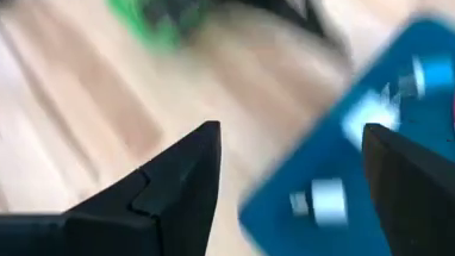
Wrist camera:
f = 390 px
[request] What up/down adjustment of the end effector, in its own frame, centers it on the blue bin at 321,255? Roughly is fine.
[reply] down 23 centimetres
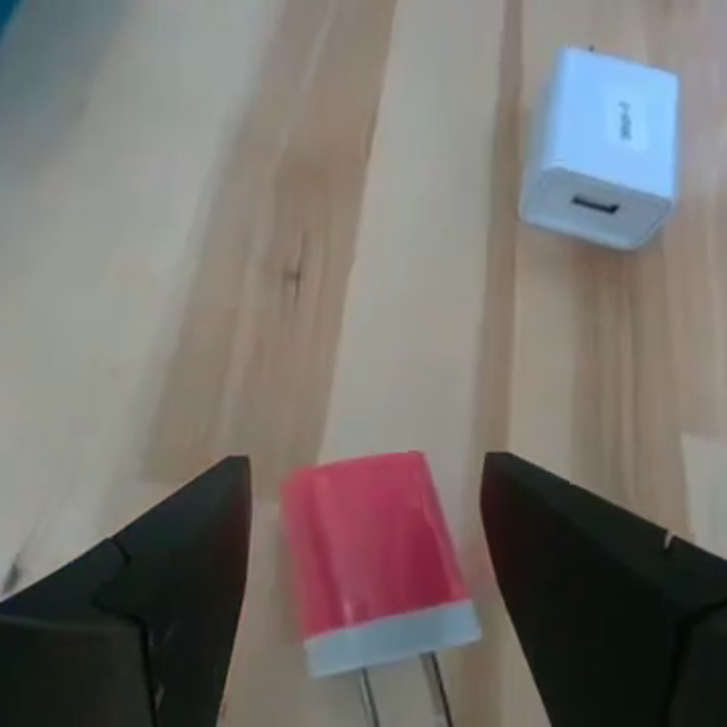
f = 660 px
[request] What up/down adjustment of the end effector, in its own frame, centers it on the small white square block at 600,178? Roughly is fine.
[reply] up 4 centimetres
